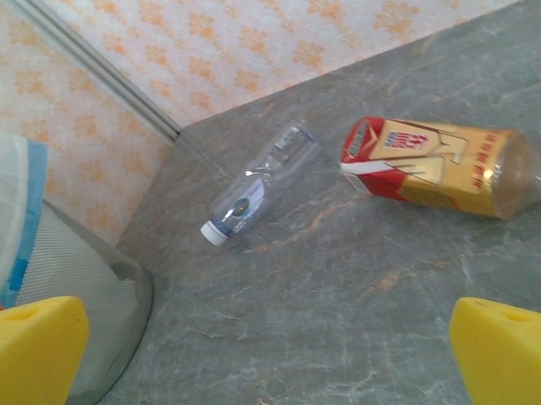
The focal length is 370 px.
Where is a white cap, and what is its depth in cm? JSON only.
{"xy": [210, 232], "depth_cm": 44.3}
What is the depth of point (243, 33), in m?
0.592
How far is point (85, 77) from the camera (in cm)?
76.5
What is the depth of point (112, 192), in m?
0.779
